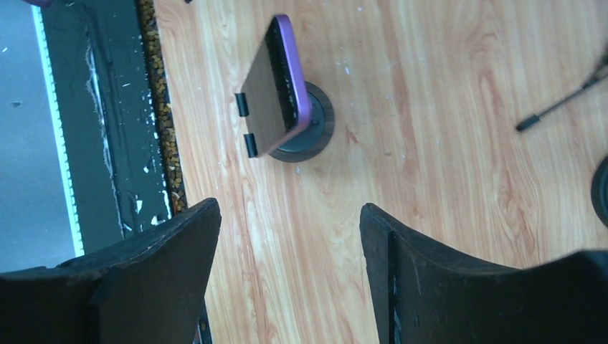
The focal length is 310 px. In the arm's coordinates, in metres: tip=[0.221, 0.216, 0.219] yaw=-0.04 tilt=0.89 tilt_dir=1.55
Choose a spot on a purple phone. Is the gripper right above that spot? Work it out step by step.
Purple phone: pixel (279, 107)
Where the gripper would land: (302, 187)
Gap right in the image ≈ -0.009 m
Gap up in the image ≈ 0.059 m
Image right, in the arm's axes = (cos(yaw), sin(yaw)) = (cos(-0.04), sin(-0.04)) = (0.999, -0.040)
Image up, in the arm's axes = (-sin(yaw), cos(yaw)) = (0.040, 0.999)
Move = gap right × image right + gap up × image up = -0.009 × (0.999, -0.040) + 0.059 × (0.040, 0.999) = (-0.007, 0.059) m
Target = tip + move = (0.221, 0.216) + (-0.007, 0.059) = (0.214, 0.275) m
Distance to move = √((-0.007)² + 0.059²) = 0.059 m
Lined up (within 0.02 m)? 0.059 ≥ 0.02, so no
